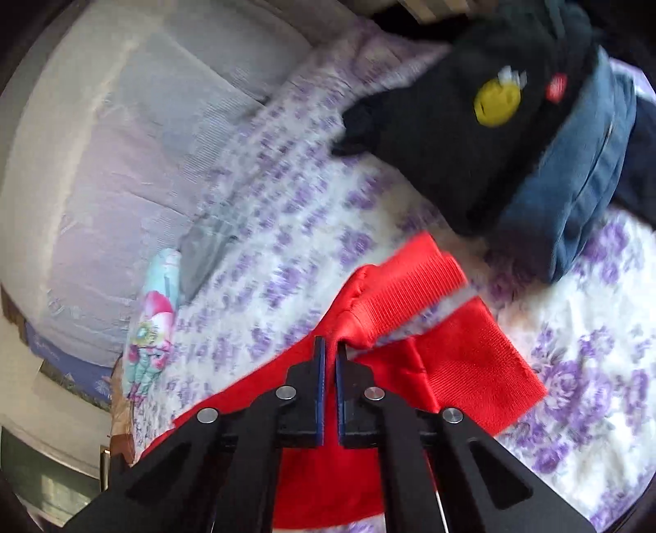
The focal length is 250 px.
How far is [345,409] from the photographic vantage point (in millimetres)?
73

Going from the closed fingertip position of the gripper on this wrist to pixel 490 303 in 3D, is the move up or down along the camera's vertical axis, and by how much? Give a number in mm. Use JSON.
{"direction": "up", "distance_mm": 22}

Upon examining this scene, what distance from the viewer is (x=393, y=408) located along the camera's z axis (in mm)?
69

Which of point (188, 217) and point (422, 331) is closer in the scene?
point (422, 331)

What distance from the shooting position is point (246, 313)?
1.141 feet

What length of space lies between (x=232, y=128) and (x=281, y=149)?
21.5 centimetres

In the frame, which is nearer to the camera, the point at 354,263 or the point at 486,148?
the point at 486,148

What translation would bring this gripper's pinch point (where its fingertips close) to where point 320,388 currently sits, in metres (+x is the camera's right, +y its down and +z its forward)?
(-0.004, 0.001, -0.046)

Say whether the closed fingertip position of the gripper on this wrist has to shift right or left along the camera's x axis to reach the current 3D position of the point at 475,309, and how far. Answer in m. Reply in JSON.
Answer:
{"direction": "right", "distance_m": 0.086}

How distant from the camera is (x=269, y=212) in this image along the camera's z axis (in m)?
0.477

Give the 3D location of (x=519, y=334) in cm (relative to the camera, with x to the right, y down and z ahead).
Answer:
(10.9, 3.1, 11.2)

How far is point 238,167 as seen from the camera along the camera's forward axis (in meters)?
0.611

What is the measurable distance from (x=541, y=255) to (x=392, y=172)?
205mm

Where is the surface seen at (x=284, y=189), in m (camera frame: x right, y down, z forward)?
(-0.089, -0.183, 0.482)

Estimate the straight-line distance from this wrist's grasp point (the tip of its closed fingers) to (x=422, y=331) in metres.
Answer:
0.069

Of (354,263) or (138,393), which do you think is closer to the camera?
(354,263)

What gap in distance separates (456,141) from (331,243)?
18.1cm

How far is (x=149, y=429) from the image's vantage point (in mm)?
469

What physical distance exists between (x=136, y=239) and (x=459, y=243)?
3.211ft

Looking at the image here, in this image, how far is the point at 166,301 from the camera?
2.050 ft

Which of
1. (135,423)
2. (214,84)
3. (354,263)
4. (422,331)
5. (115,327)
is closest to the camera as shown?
(422,331)

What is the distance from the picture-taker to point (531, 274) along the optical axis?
11.8cm

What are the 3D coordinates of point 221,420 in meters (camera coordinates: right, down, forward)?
(-0.033, 0.043, 0.064)

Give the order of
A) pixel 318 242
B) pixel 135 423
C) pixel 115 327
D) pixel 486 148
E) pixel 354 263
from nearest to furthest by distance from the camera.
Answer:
pixel 486 148
pixel 354 263
pixel 318 242
pixel 135 423
pixel 115 327

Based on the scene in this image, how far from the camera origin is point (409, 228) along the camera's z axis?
21.6 centimetres

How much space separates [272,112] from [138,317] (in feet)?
2.237

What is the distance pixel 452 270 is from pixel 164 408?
1.994 ft
